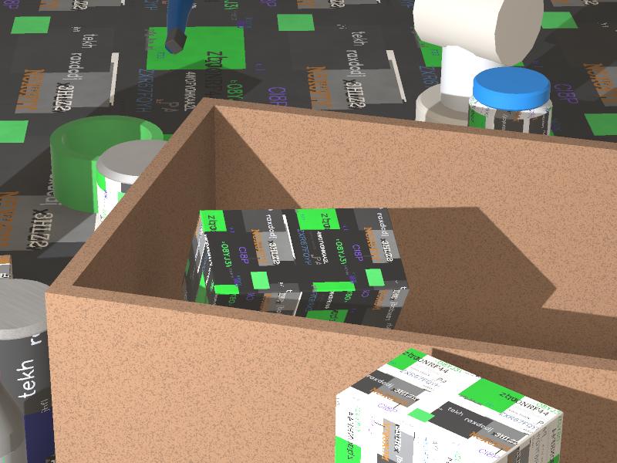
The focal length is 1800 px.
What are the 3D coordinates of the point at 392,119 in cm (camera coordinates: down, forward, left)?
(-7.8, 125.3, -5.8)

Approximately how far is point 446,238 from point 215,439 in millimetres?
300

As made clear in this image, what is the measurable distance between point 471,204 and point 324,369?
0.957 ft

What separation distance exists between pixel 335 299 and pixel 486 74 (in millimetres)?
429

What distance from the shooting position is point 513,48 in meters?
1.576

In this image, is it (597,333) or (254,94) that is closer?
(597,333)

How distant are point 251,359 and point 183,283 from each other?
0.187m

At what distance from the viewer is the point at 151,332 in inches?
40.12

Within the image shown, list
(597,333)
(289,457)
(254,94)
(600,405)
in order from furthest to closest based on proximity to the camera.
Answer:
(254,94), (597,333), (289,457), (600,405)

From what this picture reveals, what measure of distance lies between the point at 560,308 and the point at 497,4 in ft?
1.203

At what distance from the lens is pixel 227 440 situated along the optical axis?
1039 mm

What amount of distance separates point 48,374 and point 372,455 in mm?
290

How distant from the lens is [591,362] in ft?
3.158

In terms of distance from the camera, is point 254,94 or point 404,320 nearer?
point 404,320

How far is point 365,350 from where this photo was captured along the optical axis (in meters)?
0.988

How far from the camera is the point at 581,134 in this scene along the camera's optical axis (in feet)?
5.427

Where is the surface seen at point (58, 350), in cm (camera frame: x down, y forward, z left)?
(6.9, 104.1, 14.5)

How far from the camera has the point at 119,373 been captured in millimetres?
1037

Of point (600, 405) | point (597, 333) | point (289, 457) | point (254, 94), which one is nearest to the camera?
point (600, 405)

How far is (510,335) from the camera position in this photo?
4.243ft

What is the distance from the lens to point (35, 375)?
112.3 cm

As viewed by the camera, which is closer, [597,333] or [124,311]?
[124,311]

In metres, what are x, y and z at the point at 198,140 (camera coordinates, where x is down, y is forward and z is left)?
(-0.063, 1.245, 0.076)
